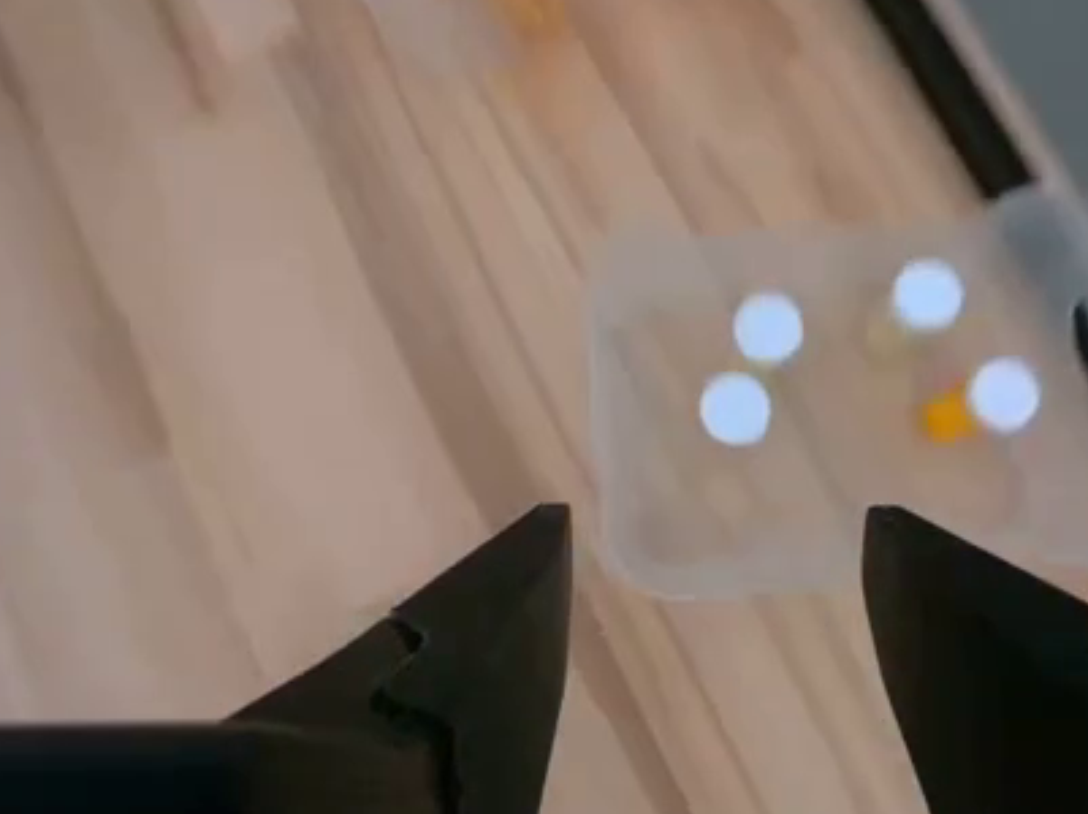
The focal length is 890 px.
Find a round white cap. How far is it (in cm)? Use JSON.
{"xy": [733, 400], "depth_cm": 33.0}
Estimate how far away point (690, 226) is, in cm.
41.2
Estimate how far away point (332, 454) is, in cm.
39.6
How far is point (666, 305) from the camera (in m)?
0.405
